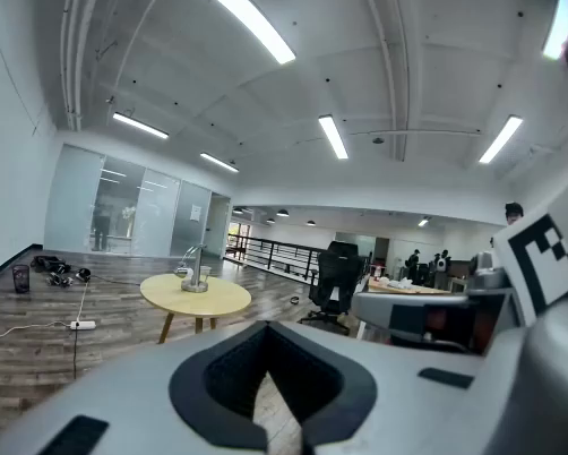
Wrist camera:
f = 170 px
Point to a lamp, then give the depth in metres. (196, 272), 0.8 m
I want to know how far the spot at pixel (156, 146) is from the spot at pixel (177, 136). Round it. Approx. 0.7 m
